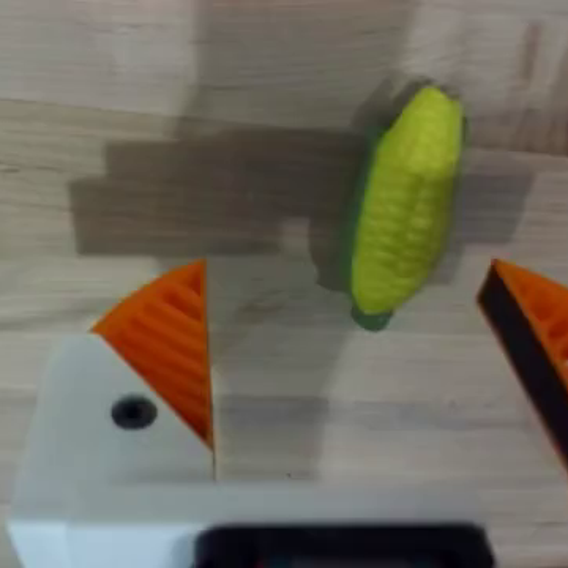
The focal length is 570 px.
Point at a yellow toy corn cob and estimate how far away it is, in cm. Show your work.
Pixel: (407, 182)
Endpoints: (375, 328), (432, 87)
Apparent size = √((432 - 375)² + (328 - 87)²) = 248 px
True size ≈ 9.3 cm
Distance = focal length × true size / apparent size = 570 × 9.3 / 248 = 21.4 cm
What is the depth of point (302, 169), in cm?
22.2
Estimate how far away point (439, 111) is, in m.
0.19
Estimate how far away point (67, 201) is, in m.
0.22
